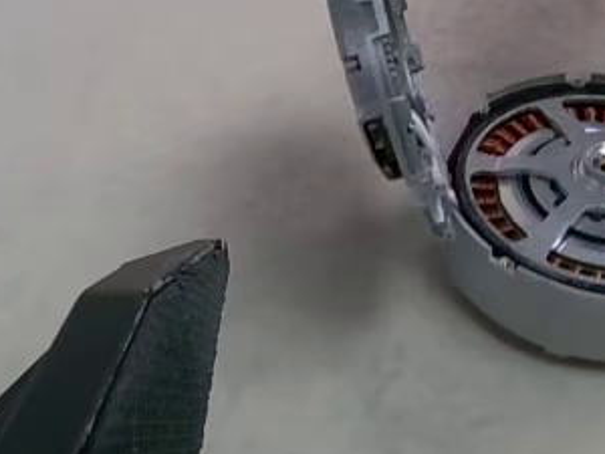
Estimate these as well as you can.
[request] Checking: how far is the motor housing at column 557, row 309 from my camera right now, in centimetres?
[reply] 18.3 centimetres
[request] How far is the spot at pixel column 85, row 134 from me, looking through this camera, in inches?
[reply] 10.6 inches
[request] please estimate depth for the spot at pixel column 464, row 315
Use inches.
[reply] 8.0 inches
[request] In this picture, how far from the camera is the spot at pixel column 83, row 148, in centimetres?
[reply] 26.4 centimetres
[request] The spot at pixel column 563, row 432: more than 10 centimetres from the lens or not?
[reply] Yes
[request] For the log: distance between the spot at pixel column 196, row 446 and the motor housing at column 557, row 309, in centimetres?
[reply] 11.6 centimetres
